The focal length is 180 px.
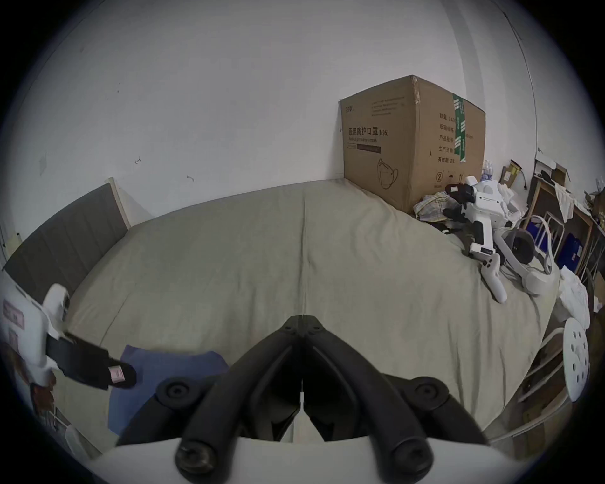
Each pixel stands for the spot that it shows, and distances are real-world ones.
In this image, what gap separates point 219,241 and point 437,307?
58.0 cm

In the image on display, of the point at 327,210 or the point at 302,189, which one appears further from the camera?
the point at 302,189

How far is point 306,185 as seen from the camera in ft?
3.138

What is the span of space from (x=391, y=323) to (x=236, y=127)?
1.052 metres

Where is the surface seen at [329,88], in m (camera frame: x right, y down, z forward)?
(0.152, -0.869, 0.777)

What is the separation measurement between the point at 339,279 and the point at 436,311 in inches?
7.75

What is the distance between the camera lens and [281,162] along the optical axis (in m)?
0.959

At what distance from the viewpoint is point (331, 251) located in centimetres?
42.4

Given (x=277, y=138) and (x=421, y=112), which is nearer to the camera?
(x=421, y=112)

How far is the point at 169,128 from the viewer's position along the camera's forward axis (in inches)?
27.25

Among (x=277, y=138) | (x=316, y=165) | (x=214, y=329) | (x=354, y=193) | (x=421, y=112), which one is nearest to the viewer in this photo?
(x=214, y=329)

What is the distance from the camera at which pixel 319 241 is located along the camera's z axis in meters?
0.467

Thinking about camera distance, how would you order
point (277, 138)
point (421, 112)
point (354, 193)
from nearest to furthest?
point (421, 112)
point (354, 193)
point (277, 138)

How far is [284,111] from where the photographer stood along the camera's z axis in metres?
0.811

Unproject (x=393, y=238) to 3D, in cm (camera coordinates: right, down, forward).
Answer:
(24.2, -0.8, 44.4)

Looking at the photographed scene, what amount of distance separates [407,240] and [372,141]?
0.502 metres

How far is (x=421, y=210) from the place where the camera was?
0.516 meters

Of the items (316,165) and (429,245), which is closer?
(429,245)

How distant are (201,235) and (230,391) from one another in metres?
0.625

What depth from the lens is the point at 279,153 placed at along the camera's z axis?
92.9 centimetres

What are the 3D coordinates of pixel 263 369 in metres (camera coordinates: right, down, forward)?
(-0.016, 0.052, 0.061)

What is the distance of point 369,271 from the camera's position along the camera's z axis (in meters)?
0.354

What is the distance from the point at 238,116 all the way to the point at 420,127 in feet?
2.794
